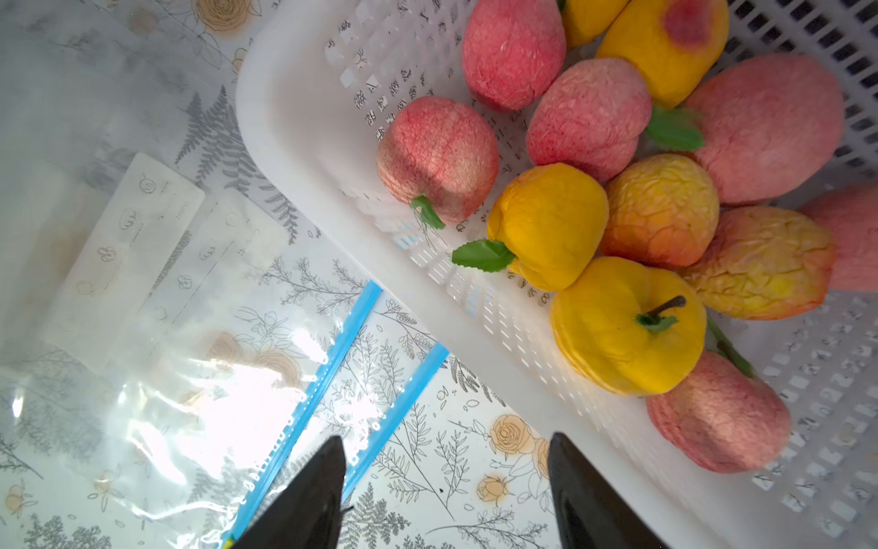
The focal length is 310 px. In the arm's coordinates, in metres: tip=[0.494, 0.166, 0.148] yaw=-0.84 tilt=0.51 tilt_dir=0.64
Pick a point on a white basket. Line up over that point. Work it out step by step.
White basket: pixel (332, 190)
Going straight down, the gripper lands at: (435, 359)
Offset right in the picture ≈ -0.045 m
Offset up in the picture ≈ 0.083 m
Picture right, in the arm's axes = (cos(yaw), sin(yaw)) = (cos(-0.84), sin(-0.84)) = (0.667, -0.745)
Picture up, in the arm's axes = (-sin(yaw), cos(yaw)) = (0.745, 0.667)
Move = offset right · picture right + offset up · picture up = -0.045 · (0.667, -0.745) + 0.083 · (0.745, 0.667) = (0.032, 0.089) m
Target = tip + move = (0.494, 0.166) + (0.032, 0.089) = (0.526, 0.255) m
Length of the move = √(0.032² + 0.089²) = 0.095 m
Already lined up (within 0.02 m)? 0.095 ≥ 0.02, so no
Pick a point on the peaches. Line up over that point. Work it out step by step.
Peaches: pixel (552, 223)
Going straight down, the gripper lands at: (435, 359)
Offset right in the picture ≈ 0.054 m
Offset up in the picture ≈ 0.079 m
Picture right, in the arm's axes = (cos(yaw), sin(yaw)) = (cos(-0.84), sin(-0.84)) = (0.667, -0.745)
Picture up, in the arm's axes = (-sin(yaw), cos(yaw)) = (0.745, 0.667)
Move = offset right · picture right + offset up · picture up = 0.054 · (0.667, -0.745) + 0.079 · (0.745, 0.667) = (0.095, 0.012) m
Target = tip + move = (0.494, 0.166) + (0.095, 0.012) = (0.589, 0.178) m
Length of the move = √(0.095² + 0.012²) = 0.096 m
Already lined up (within 0.02 m)? 0.096 ≥ 0.02, so no
